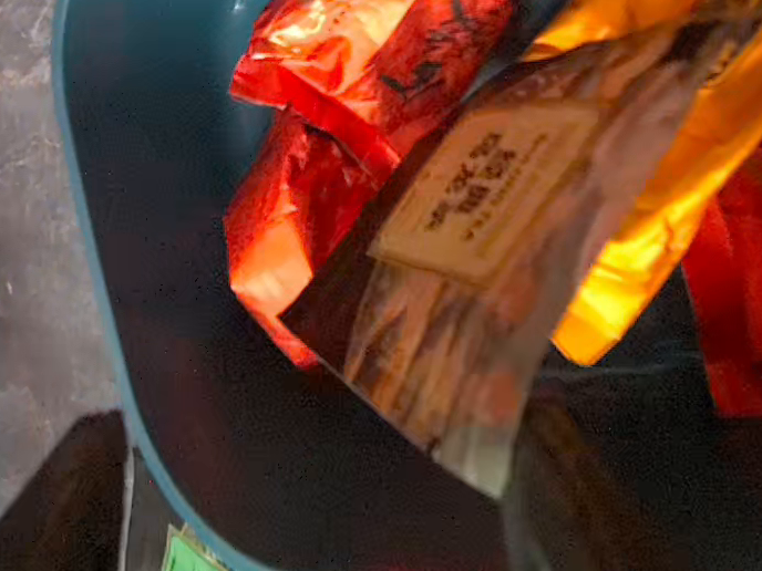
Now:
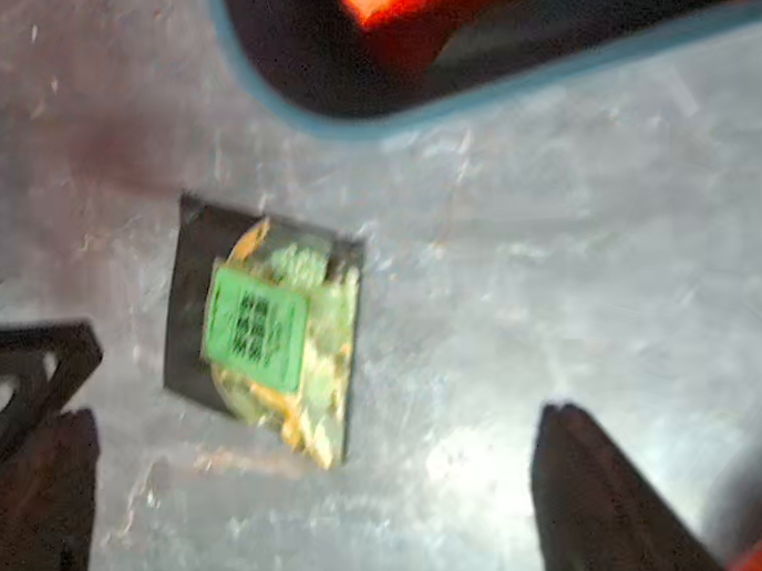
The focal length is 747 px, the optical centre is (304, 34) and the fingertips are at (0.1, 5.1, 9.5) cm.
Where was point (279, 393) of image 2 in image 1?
out of view
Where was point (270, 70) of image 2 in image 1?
[171, 457]
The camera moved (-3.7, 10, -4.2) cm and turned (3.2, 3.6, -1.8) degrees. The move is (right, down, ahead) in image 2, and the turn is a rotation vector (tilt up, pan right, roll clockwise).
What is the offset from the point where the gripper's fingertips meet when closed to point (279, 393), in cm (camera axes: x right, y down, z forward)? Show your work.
Same point in image 1: out of view, so can't triangulate
Depth by eye: about 28.8 cm
Right of the camera: about -1.0 cm
Down from the camera: about 12.9 cm
Offset = (right, down, depth) - fingertips = (-1.0, 12.9, 28.8) - (0.1, 5.1, 9.5) = (-1.1, 7.8, 19.3) cm
Is that point where the fingertips would close? no
